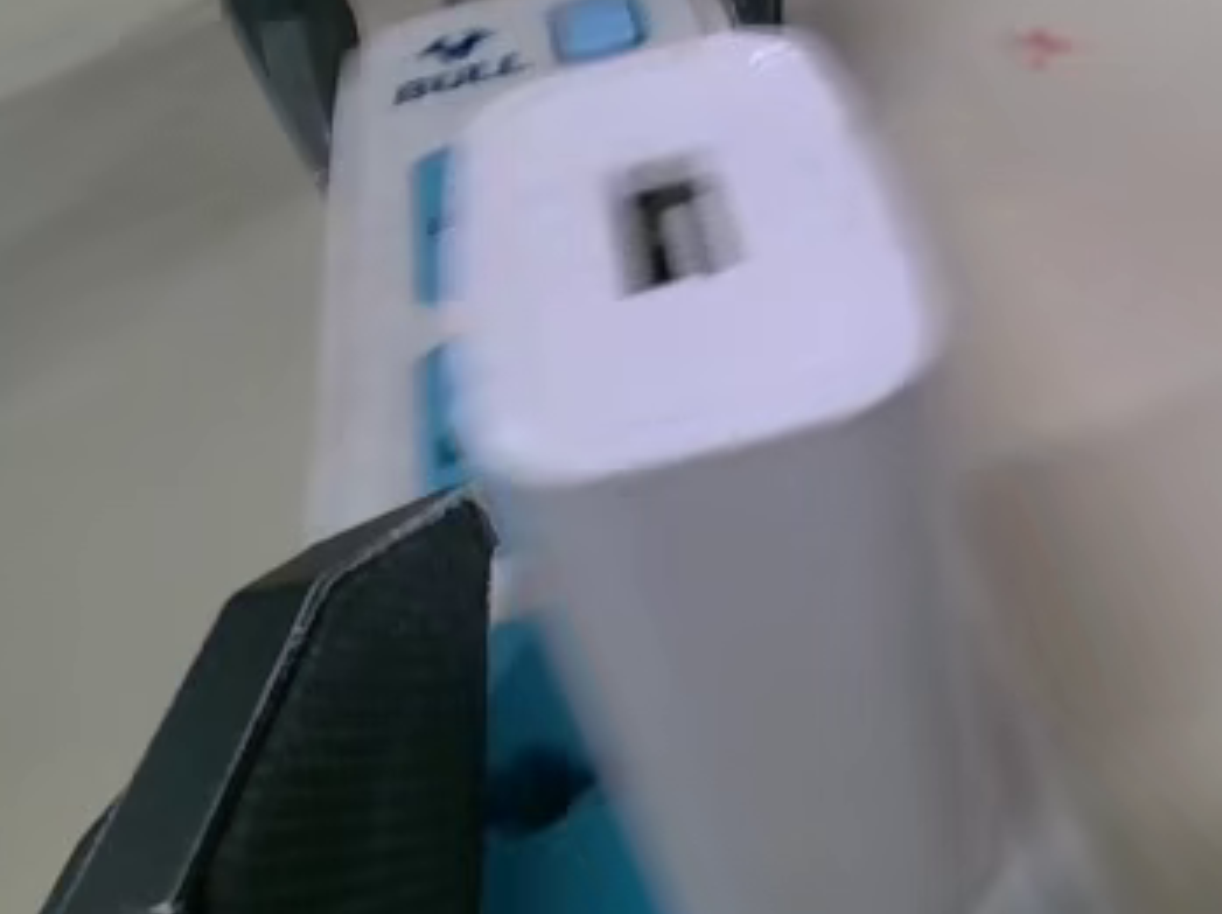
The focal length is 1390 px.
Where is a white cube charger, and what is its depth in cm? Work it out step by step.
Pixel: (702, 306)
Edges: (535, 564), (940, 442)
Apparent size = √((940 - 535)² + (564 - 442)²) = 423 px
True size ≈ 2.3 cm
Depth = focal length × true size / apparent size = 1390 × 2.3 / 423 = 7.6 cm
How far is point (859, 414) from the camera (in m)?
0.07
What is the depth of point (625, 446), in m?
0.07
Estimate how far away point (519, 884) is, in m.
0.09
